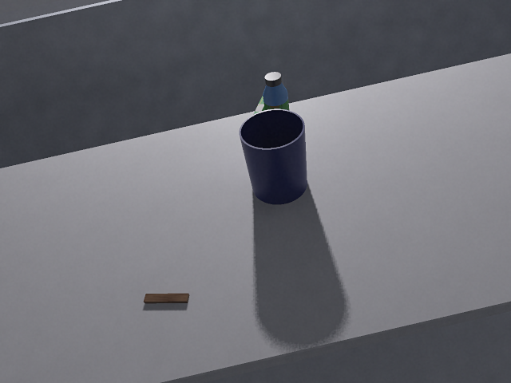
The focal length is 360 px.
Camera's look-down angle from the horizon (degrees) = 46
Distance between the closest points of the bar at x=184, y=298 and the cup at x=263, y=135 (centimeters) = 19
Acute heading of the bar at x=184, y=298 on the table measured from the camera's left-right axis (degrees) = 4
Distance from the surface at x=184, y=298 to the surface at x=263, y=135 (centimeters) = 29
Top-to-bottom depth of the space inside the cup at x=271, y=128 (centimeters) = 11
